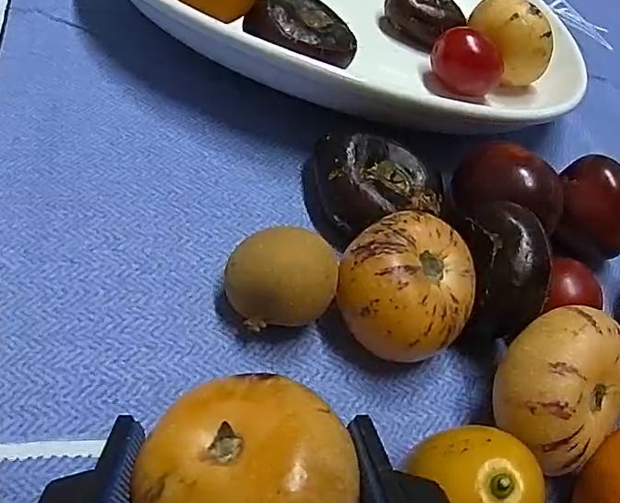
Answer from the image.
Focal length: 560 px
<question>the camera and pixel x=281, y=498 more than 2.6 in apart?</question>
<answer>Yep</answer>
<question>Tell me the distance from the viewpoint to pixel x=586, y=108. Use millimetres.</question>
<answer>310</answer>
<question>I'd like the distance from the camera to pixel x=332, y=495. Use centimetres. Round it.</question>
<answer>10</answer>
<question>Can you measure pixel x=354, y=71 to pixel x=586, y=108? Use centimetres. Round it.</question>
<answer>17</answer>
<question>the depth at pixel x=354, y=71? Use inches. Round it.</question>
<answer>9</answer>
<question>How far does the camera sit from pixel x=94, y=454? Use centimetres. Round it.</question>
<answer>12</answer>
